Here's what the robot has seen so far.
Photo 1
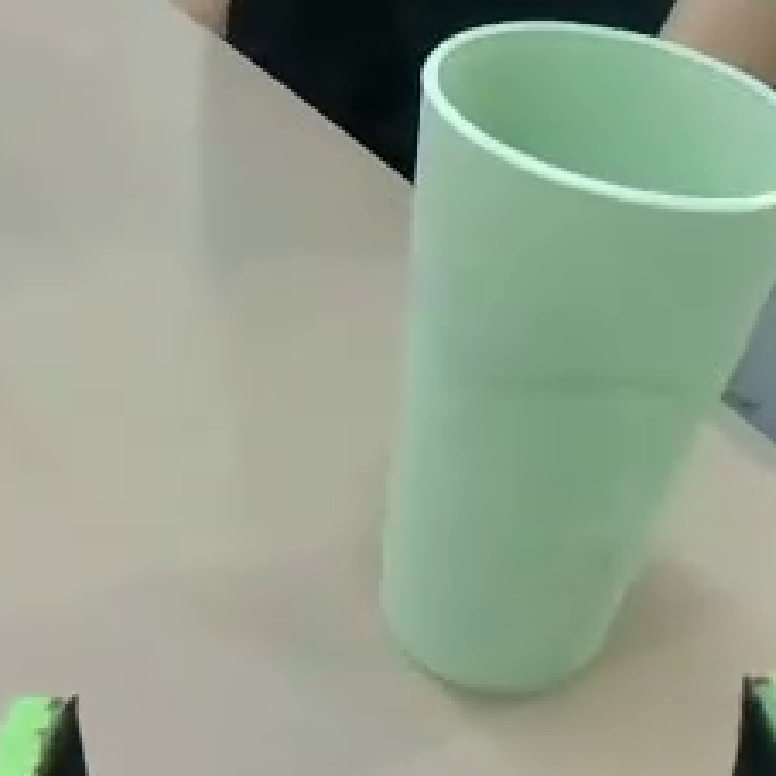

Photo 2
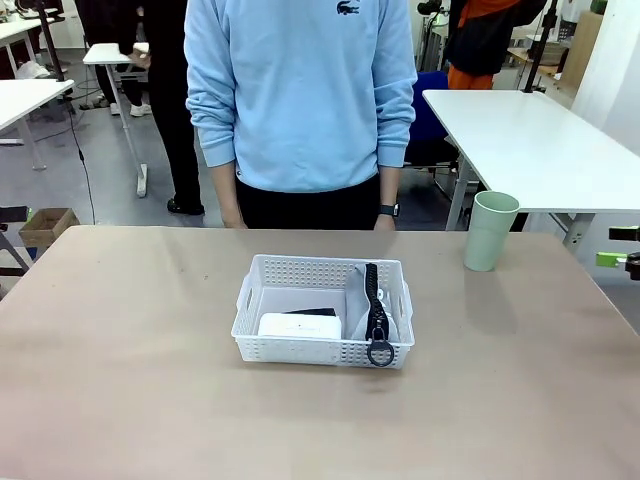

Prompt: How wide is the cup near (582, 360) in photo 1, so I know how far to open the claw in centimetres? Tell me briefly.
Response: 7.4 cm, roughly.

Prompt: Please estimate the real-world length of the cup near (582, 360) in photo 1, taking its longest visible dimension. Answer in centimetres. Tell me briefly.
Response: Maybe 16.5 cm.

